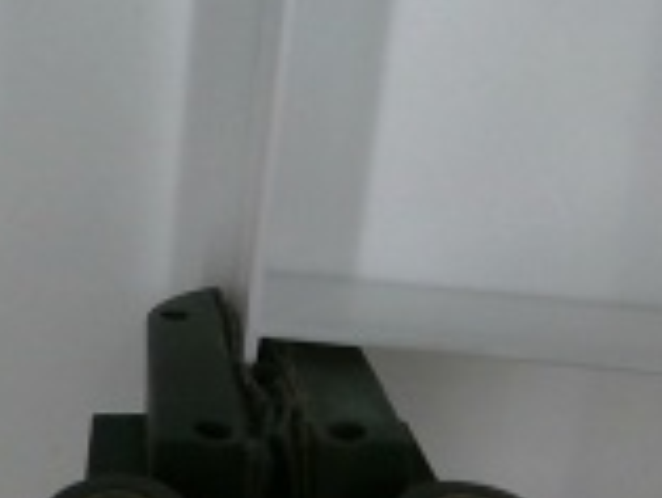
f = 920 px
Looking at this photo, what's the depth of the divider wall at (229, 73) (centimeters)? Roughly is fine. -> 14 cm
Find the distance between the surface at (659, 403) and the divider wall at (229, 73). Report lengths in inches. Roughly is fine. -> 4 in
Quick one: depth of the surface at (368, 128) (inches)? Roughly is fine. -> 6 in
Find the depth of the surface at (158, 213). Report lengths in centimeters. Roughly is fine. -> 15 cm
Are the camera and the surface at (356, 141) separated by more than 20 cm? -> No
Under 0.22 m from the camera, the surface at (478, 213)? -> Yes
